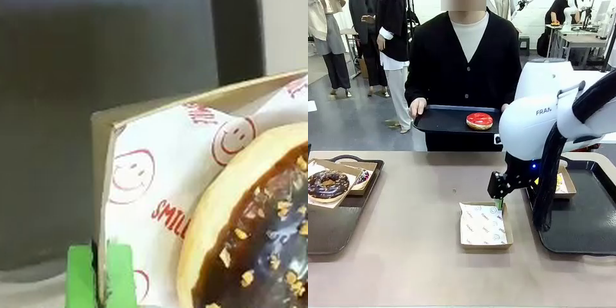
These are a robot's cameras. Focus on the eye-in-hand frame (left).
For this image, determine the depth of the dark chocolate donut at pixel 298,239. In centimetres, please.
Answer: 16.2
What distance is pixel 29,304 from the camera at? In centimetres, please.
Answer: 32.6
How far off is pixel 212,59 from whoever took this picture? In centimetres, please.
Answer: 31.0
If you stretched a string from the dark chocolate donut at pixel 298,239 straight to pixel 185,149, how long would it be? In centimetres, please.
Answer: 4.5
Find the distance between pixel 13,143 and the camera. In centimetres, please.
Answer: 29.3
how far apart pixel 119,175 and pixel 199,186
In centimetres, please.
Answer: 3.0
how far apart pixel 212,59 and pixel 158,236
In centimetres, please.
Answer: 16.6
